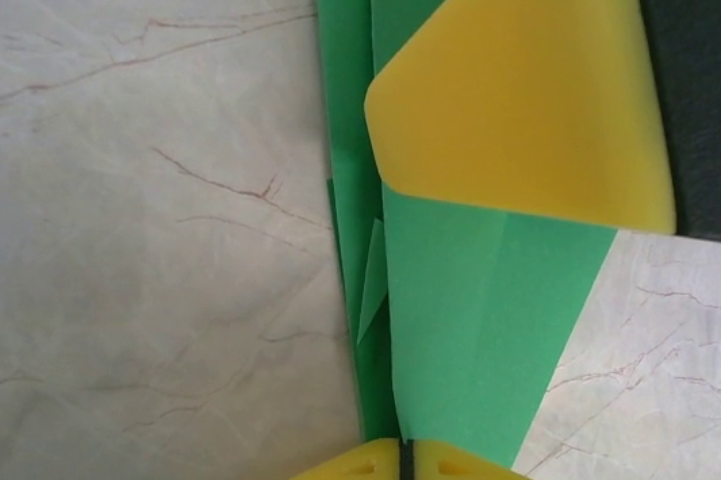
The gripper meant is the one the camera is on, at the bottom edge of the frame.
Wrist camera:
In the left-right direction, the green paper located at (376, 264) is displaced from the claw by 0.005m left.
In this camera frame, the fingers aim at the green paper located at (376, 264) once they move up.
